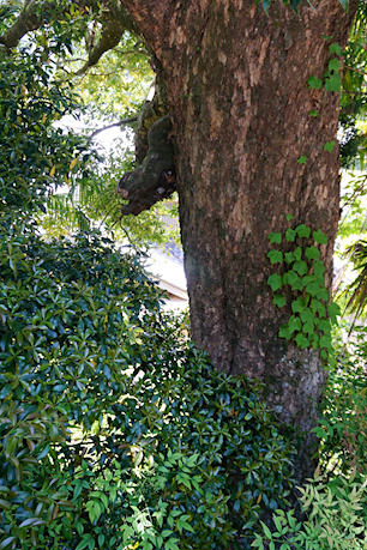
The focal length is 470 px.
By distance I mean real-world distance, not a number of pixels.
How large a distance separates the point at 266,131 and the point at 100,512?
167 cm

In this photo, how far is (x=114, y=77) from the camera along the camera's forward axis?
237 inches

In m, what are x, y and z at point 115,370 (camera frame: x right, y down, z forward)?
(-0.22, 0.31, 1.52)

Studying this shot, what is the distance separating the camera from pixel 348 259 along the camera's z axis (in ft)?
10.1

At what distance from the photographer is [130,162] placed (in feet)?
15.2

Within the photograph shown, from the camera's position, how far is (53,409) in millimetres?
1273

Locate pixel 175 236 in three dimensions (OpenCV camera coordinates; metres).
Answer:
(-0.09, -0.45, 5.51)

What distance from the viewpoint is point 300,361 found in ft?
7.54

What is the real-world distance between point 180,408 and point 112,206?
109 inches

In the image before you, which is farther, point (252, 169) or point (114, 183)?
point (114, 183)

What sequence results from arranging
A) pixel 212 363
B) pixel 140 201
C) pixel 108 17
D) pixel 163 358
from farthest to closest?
pixel 108 17
pixel 140 201
pixel 212 363
pixel 163 358

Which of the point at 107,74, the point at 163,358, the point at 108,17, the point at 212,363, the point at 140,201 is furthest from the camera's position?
the point at 107,74

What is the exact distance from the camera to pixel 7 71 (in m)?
2.20

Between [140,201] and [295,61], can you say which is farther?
[140,201]

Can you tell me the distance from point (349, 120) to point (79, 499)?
3.05m

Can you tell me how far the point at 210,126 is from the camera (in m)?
2.23

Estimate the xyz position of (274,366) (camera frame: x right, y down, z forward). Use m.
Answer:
(0.44, 0.45, 2.30)

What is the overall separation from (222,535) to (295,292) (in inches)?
43.6

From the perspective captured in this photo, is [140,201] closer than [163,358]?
No

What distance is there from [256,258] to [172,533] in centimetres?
124

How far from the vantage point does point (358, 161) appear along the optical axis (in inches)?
152

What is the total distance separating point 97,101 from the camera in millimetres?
6121

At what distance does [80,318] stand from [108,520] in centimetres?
64
